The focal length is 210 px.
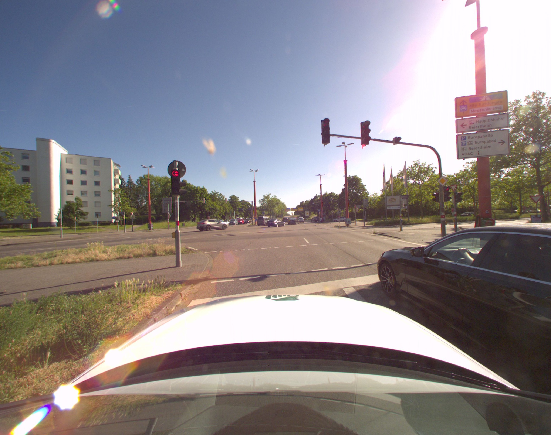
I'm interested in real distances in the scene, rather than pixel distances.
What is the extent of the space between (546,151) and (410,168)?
50.8ft

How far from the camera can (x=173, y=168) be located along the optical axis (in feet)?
23.1

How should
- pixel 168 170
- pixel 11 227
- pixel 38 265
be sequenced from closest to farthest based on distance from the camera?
pixel 168 170 → pixel 38 265 → pixel 11 227

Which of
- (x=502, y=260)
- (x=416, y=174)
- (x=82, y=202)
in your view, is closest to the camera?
(x=502, y=260)

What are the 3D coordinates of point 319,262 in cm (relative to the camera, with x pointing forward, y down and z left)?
(713, 157, -139)

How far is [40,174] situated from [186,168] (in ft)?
216

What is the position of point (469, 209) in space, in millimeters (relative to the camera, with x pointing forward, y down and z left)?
(75343, -2391, -69404)

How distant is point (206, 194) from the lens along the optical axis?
225 feet

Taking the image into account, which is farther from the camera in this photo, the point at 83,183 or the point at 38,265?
the point at 83,183

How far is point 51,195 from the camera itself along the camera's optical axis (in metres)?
48.2

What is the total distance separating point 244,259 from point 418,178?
37355 mm

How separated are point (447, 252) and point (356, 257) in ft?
16.3

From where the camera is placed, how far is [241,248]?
35.5ft

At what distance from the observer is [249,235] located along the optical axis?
18.9 metres

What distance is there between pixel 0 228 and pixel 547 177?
8903 cm

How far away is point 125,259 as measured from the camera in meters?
8.70

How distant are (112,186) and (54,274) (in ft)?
222

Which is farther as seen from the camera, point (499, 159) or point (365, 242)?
point (499, 159)

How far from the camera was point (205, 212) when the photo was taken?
242 ft

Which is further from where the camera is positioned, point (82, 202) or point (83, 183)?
point (83, 183)

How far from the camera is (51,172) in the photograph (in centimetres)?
4833

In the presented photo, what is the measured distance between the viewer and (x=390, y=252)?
4057 mm

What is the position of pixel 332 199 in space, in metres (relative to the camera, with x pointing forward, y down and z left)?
(72.11, -5.65, -18.53)
